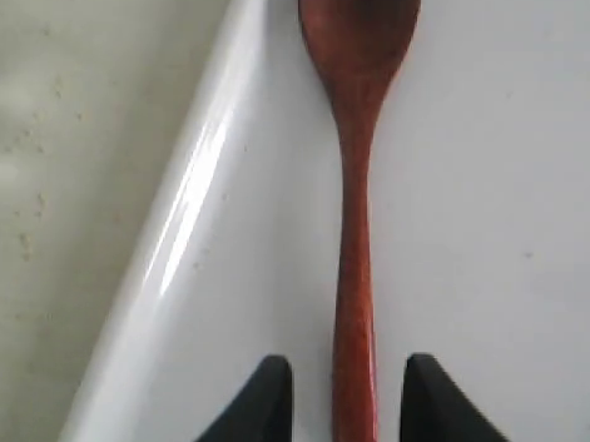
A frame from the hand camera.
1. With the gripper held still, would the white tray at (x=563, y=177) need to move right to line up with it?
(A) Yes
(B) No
B
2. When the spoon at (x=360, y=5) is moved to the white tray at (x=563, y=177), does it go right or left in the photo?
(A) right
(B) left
A
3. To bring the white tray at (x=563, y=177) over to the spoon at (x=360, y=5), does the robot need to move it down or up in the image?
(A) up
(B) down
A
